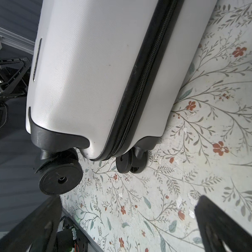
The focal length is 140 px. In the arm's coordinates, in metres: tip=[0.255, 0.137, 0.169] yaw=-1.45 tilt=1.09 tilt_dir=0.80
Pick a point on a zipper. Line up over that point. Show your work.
Zipper: at (142, 86)
Where the gripper would land: (216, 184)
Gap right in the picture ~ -0.026 m
Gap up in the picture ~ 0.113 m
Picture right, in the arm's axes = (cos(yaw), sin(yaw)) = (cos(-1.45), sin(-1.45)) = (0.121, -0.993)
Picture up, in the arm's axes = (-sin(yaw), cos(yaw)) = (0.993, 0.121)
Move = gap right * picture right + gap up * picture up = -0.026 * (0.121, -0.993) + 0.113 * (0.993, 0.121) = (0.109, 0.039) m
New position = tip + move = (0.255, 0.137) + (0.109, 0.039) = (0.364, 0.176) m
Distance to move = sqrt(0.109**2 + 0.039**2) = 0.116 m
Lined up before the move (within 0.02 m)? 0.116 >= 0.02, so no
